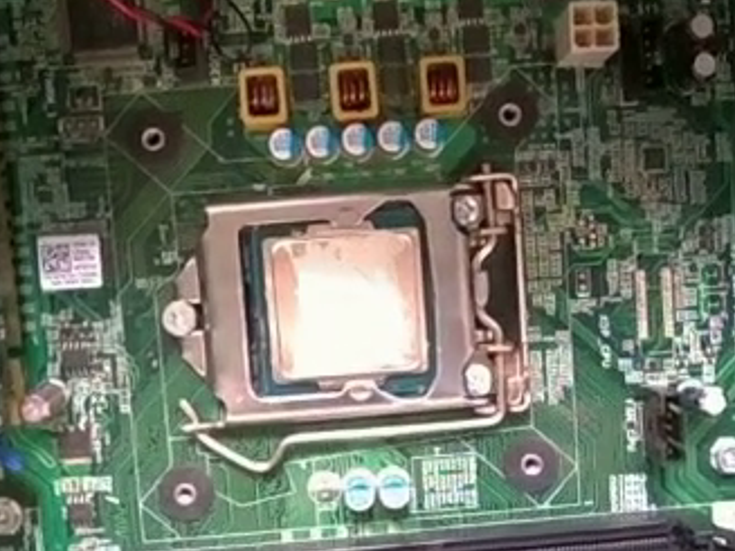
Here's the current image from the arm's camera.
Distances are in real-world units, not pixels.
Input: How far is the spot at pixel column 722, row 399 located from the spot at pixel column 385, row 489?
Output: Close to 7.6 centimetres.
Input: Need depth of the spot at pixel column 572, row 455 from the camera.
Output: Approximately 19.1 centimetres.
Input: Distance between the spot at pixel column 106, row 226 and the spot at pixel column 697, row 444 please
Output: About 13.6 centimetres apart.
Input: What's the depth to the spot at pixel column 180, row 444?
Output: Roughly 18.8 centimetres from the viewpoint.
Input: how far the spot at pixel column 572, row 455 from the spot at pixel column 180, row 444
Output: approx 8.4 centimetres
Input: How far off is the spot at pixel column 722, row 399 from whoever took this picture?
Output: It's about 19.1 centimetres away.
